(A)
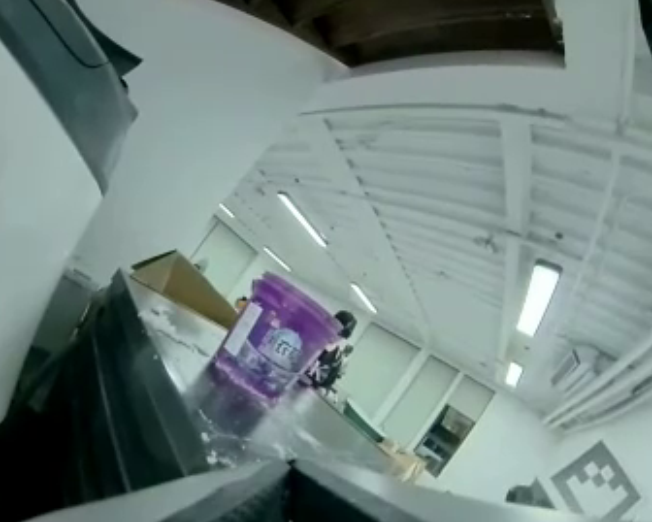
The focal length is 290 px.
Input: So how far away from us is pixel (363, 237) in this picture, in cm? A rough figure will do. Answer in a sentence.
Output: The estimated depth of pixel (363, 237) from the camera is 400 cm.
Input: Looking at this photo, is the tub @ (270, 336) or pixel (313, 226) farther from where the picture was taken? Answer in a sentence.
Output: Checking the tub @ (270, 336) against pixel (313, 226), the farther from the camera turns out to be pixel (313, 226).
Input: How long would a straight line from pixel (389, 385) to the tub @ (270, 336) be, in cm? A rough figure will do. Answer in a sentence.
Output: The real-world distance between pixel (389, 385) and the tub @ (270, 336) is approximately 561 cm.
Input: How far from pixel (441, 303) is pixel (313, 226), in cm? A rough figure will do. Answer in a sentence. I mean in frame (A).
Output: The distance separating pixel (313, 226) and pixel (441, 303) is roughly 219 cm.
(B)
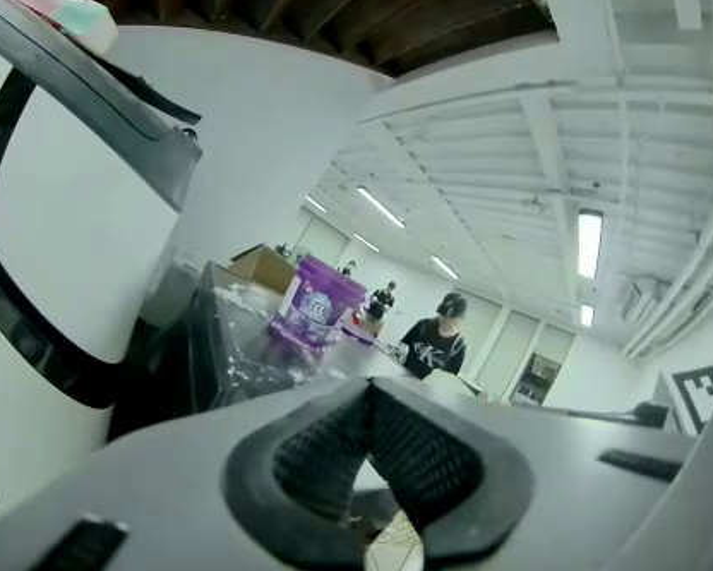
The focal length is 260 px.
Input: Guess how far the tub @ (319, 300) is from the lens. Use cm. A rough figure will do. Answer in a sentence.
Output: Along the camera's viewing axis, the tub @ (319, 300) is 50 cm out.
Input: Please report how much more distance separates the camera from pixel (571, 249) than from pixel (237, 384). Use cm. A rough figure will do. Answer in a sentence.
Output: Behind pixel (237, 384), at a greater camera distance, sits pixel (571, 249), by 197 cm.
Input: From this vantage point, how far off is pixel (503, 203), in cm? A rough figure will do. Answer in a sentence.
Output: By my estimate, pixel (503, 203) is 258 cm from the camera.
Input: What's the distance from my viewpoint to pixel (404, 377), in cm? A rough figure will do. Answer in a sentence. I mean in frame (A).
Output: Seen from the camera, pixel (404, 377) lies at a depth of 528 cm.
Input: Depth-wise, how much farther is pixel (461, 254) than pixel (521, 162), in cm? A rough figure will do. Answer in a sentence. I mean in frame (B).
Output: The depth of pixel (461, 254) exceeds that of pixel (521, 162) by 251 cm.
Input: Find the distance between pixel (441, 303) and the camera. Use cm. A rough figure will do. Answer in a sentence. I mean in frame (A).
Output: The distance from the camera to pixel (441, 303) comes out to 417 cm.
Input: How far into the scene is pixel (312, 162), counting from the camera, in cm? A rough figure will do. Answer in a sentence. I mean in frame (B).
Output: The range from the camera to pixel (312, 162) is 162 cm.
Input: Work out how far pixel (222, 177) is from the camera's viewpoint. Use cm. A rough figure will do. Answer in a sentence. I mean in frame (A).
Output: From the lens, pixel (222, 177) is about 156 cm away.
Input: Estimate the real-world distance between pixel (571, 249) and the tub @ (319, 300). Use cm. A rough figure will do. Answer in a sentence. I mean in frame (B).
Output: The distance from pixel (571, 249) to the tub @ (319, 300) is 296 cm.
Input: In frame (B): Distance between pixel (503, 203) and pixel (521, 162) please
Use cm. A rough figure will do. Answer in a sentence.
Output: The straight-line distance between pixel (503, 203) and pixel (521, 162) is 79 cm.
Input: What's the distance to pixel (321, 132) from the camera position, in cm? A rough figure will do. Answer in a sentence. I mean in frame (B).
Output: Pixel (321, 132) lies at roughly 156 cm from the camera.
